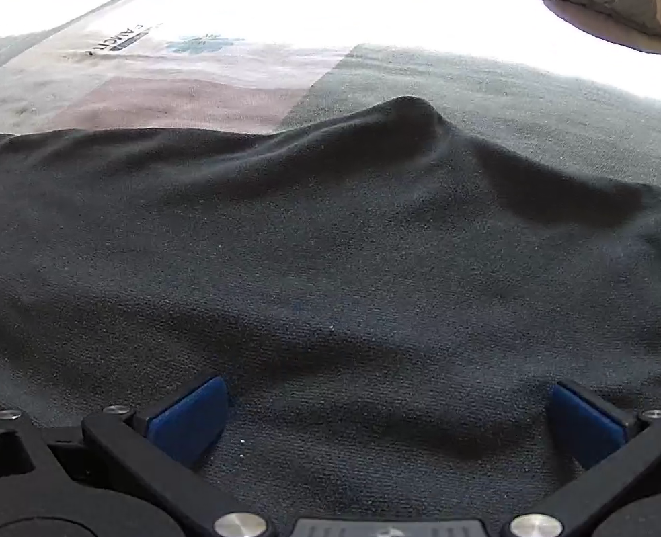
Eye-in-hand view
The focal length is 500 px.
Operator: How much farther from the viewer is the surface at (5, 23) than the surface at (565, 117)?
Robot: About 270 mm
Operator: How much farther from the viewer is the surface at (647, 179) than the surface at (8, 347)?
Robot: About 69 mm
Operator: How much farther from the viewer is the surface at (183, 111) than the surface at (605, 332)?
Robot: About 137 mm
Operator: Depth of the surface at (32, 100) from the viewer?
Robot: About 335 mm
